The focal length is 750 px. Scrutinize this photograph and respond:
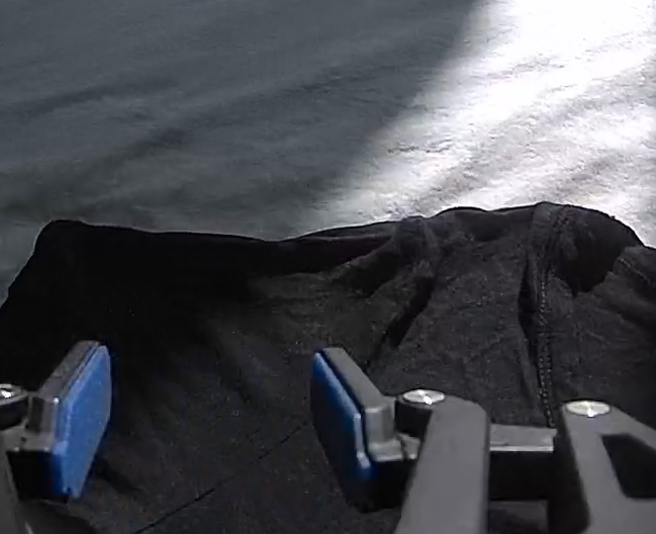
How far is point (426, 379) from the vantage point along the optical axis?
0.828 feet

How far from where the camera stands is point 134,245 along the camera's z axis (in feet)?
1.038

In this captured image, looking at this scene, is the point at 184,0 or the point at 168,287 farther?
the point at 184,0

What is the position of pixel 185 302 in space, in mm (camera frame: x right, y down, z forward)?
(-56, 15, 296)

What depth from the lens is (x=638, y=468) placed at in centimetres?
8.3

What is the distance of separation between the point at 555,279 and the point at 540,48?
0.546 ft

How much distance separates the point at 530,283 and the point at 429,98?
0.134 metres

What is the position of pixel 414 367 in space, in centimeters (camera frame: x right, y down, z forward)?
(3.0, 3.5, 25.7)

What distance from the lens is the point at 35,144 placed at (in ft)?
1.333

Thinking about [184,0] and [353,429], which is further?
[184,0]

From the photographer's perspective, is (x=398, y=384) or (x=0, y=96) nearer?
(x=398, y=384)

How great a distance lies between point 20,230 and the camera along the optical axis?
35.5 centimetres

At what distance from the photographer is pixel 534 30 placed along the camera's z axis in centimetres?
38.9

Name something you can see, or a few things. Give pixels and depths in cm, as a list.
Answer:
- bed (199, 34): 46.0 cm

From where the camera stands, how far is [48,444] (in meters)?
0.092

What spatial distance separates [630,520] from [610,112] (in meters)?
0.297

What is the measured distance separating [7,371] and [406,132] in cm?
20.8

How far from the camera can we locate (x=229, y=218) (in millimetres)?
332
